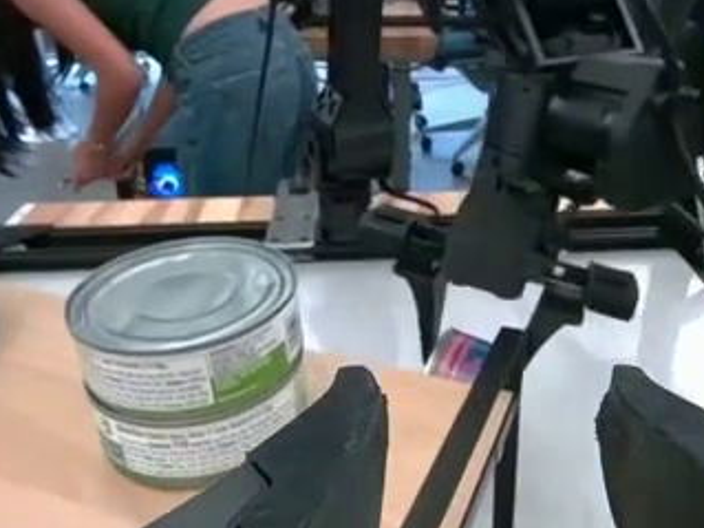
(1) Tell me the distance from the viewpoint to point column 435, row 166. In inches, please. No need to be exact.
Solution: 127 in from the camera.
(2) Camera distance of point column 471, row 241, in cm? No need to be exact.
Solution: Roughly 39 cm.
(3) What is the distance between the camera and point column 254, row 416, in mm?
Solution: That's 273 mm.
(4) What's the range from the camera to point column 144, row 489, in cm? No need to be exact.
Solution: That's 28 cm.
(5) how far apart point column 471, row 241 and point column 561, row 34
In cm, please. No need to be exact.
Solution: approx 12 cm
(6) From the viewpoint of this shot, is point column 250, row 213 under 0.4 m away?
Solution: Nope.
